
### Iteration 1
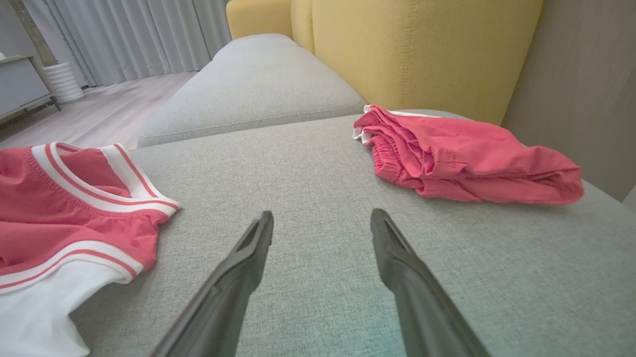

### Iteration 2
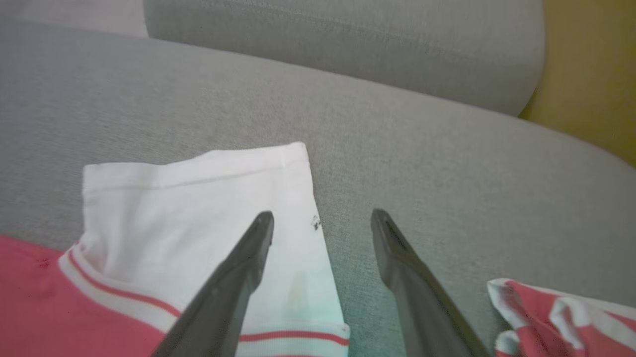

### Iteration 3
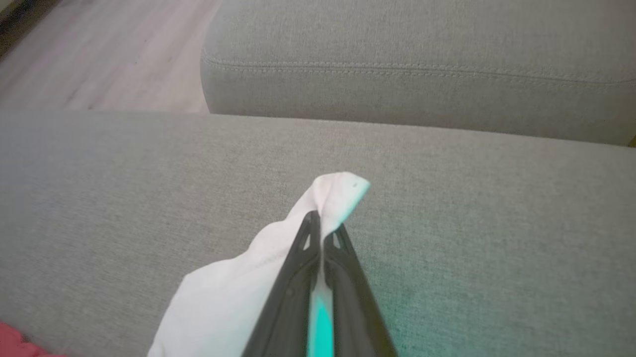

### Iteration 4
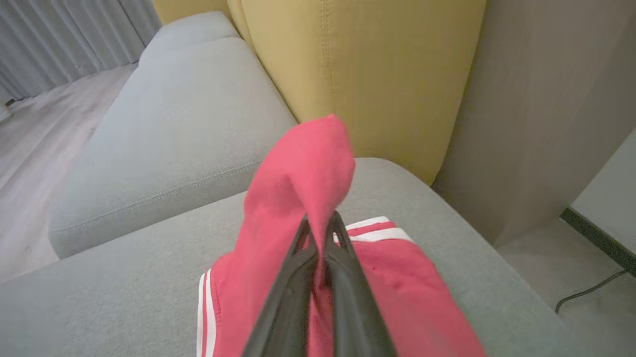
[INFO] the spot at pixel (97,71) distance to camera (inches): 106
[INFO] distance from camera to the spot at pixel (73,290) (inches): 11
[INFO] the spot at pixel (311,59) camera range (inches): 16
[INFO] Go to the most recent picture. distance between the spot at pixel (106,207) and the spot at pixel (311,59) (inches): 18
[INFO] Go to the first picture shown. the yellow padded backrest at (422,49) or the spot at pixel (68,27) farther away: spot at pixel (68,27)
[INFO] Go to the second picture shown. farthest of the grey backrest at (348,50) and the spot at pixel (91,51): grey backrest at (348,50)
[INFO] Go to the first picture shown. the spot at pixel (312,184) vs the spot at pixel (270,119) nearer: spot at pixel (312,184)
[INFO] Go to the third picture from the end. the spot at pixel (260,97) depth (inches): 7
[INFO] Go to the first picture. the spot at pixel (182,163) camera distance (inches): 11
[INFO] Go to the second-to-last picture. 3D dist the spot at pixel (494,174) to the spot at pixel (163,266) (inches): 8
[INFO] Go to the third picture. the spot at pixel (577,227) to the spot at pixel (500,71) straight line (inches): 7
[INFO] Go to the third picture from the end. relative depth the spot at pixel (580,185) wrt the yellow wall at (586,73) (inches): -4
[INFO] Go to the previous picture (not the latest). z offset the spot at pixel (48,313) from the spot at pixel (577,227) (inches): 1
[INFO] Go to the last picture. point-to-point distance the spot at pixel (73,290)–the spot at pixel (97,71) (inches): 143
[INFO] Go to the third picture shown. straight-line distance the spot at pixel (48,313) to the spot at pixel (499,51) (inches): 16
